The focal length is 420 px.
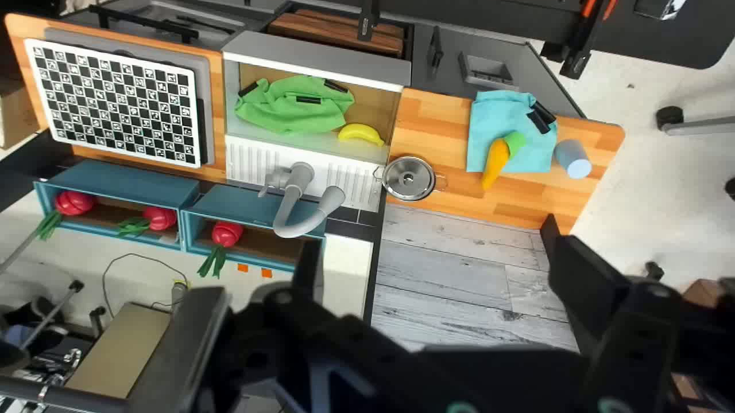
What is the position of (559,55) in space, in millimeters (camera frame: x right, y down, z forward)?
(305, -246, 677)

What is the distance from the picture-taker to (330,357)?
3.43 inches

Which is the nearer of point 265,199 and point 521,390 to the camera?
point 521,390

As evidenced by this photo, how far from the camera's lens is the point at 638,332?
94 mm

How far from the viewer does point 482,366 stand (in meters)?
0.09

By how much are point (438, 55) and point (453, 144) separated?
0.25m

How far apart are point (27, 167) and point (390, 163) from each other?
772 mm

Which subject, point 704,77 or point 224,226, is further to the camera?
point 704,77

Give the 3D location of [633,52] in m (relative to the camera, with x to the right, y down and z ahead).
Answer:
(0.408, -0.242, 0.652)

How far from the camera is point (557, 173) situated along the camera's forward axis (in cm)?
79.7

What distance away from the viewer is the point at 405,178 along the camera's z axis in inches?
32.49

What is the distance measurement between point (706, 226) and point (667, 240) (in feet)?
0.40

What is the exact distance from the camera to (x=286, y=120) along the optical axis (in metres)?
0.88

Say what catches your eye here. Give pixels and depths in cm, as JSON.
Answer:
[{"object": "counter", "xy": [436, 126], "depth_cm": 77.6}, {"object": "slab", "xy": [205, 81], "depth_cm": 81.9}]

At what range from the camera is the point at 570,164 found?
71.8 centimetres

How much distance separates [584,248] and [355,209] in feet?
2.60

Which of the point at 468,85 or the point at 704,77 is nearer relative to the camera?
the point at 468,85

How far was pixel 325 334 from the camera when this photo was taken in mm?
91
